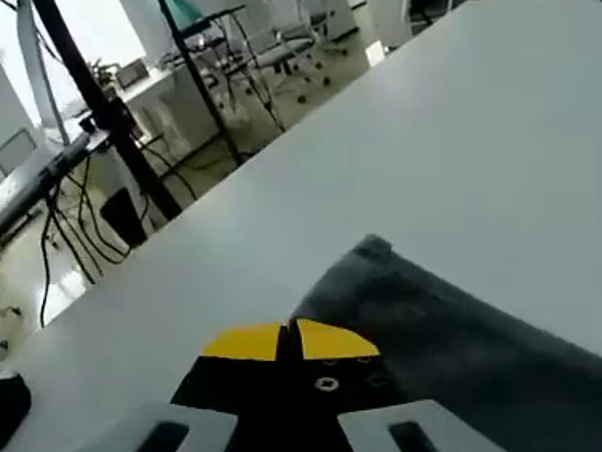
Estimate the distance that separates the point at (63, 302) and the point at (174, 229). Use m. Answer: ~2.04 meters.
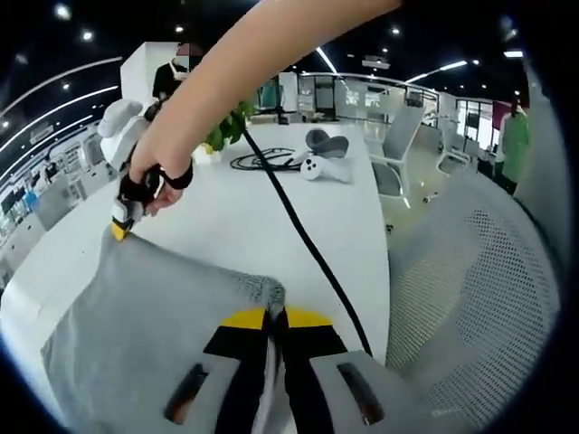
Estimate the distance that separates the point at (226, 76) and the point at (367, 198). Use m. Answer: ~0.37 meters.
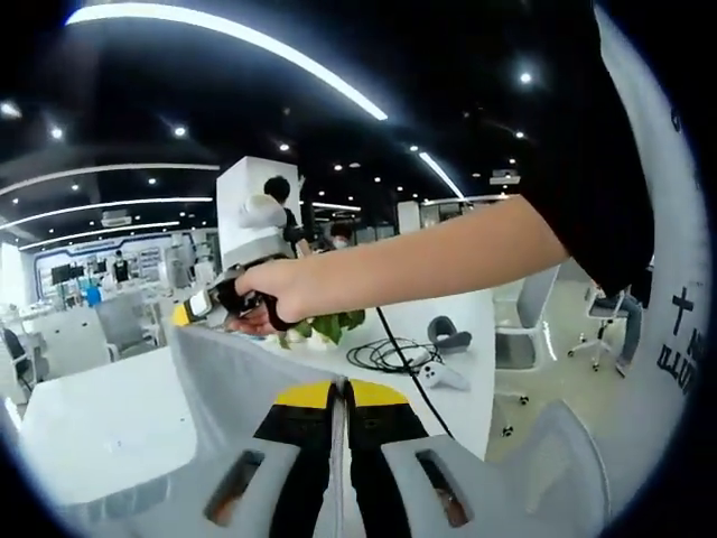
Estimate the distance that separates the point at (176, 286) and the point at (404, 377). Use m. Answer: ~3.41 meters.
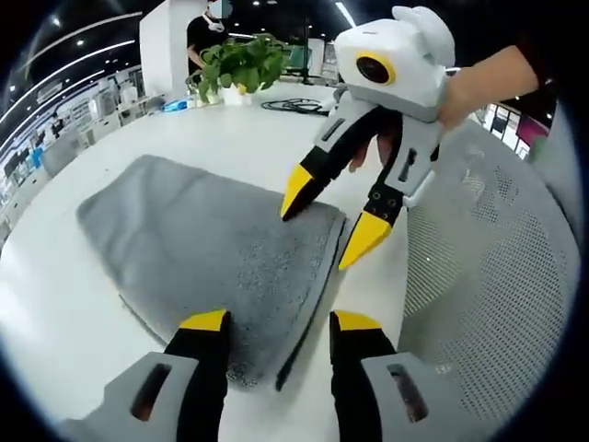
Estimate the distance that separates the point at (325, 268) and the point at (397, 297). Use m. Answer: ~0.07 meters.
